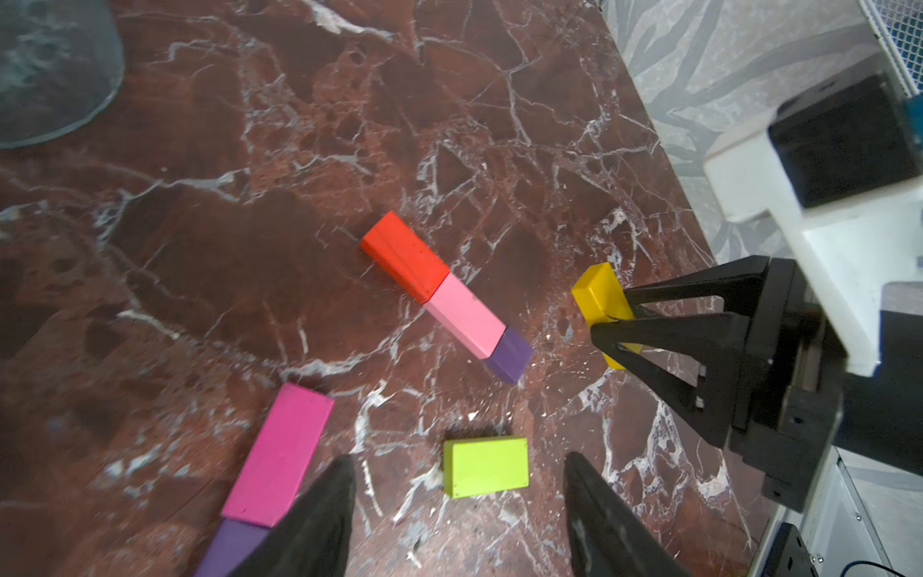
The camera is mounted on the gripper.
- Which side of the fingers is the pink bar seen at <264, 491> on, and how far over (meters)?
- About 0.096 meters left, I think.
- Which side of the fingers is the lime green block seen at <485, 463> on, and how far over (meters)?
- About 0.018 meters right, I think.
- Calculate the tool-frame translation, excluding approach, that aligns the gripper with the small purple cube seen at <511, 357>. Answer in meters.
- You'd move 0.040 meters right and 0.068 meters down.
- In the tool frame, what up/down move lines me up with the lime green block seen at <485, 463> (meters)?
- Shift 0.108 meters down.
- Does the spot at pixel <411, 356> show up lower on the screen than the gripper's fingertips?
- No.
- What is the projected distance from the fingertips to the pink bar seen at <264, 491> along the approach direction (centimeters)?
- 3.8 centimeters more.
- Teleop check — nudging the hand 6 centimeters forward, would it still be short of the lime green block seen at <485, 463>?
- Yes
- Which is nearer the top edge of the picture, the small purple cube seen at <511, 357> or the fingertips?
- The small purple cube seen at <511, 357> is closer to the top edge than the fingertips.
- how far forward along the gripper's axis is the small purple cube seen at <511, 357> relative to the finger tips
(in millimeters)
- I'd say 135 millimeters.
